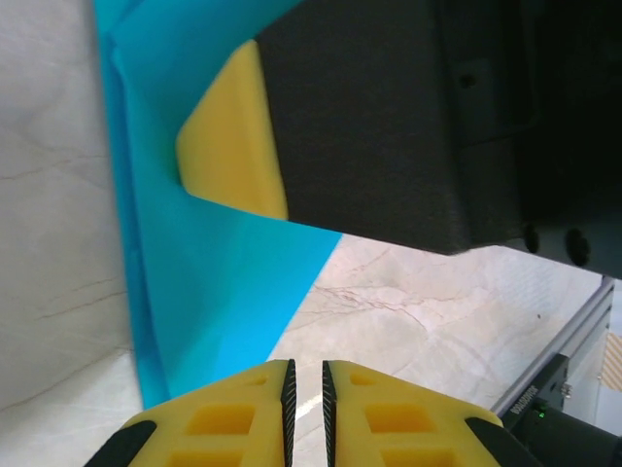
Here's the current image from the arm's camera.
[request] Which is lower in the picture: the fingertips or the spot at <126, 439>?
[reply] The spot at <126, 439>.
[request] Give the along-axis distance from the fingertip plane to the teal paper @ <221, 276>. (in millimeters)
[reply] ~32 mm.
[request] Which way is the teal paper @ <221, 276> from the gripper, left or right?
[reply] Left.
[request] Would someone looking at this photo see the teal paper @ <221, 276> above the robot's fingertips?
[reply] Yes.
